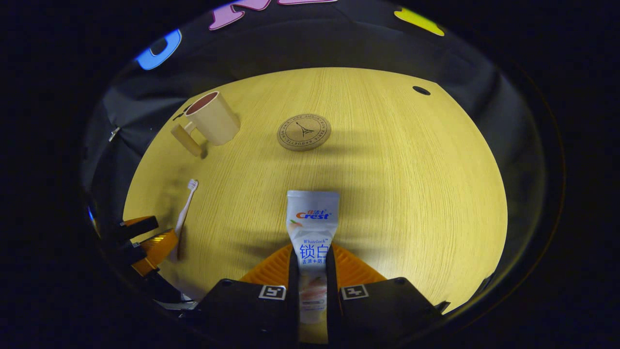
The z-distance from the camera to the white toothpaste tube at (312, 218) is 133 mm.
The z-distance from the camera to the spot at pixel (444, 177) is 189 mm.
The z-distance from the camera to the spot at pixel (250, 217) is 205 mm.
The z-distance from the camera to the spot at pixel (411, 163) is 209 mm.
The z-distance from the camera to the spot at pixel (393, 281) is 64 mm.
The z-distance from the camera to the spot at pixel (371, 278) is 80 mm.
